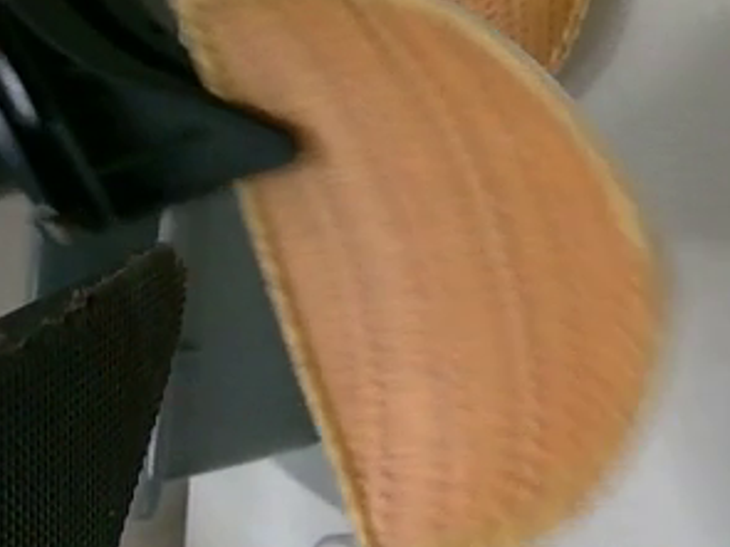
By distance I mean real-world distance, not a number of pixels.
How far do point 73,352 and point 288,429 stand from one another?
56.8cm

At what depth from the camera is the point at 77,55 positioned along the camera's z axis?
0.365 meters

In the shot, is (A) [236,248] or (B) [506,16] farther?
(A) [236,248]

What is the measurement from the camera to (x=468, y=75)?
0.922 feet

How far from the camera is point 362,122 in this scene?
33.2 cm

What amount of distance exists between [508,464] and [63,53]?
0.215m

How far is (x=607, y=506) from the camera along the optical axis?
0.473m

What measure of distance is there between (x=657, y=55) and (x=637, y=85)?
18mm

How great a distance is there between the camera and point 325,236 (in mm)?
365

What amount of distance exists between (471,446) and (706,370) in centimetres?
13.9

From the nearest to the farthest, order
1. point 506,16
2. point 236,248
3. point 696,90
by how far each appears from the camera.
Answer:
point 696,90
point 506,16
point 236,248

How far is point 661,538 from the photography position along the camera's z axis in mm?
442

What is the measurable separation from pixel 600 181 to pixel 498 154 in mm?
43

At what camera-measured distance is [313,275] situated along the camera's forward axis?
37.4 cm

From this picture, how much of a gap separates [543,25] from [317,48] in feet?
0.658

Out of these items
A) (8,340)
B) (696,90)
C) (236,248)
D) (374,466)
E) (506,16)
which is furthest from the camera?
(236,248)

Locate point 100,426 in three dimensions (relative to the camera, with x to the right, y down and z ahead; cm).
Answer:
(-3.2, 1.8, 12.8)

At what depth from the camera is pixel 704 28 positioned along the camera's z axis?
409 mm

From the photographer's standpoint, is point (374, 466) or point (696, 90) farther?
point (696, 90)

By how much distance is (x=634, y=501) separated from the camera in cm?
45.6

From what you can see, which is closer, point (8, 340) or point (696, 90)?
point (8, 340)

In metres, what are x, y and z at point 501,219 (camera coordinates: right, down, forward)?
(0.042, -0.017, 0.301)

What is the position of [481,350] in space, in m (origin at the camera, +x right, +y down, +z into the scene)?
(0.039, 0.025, 0.324)
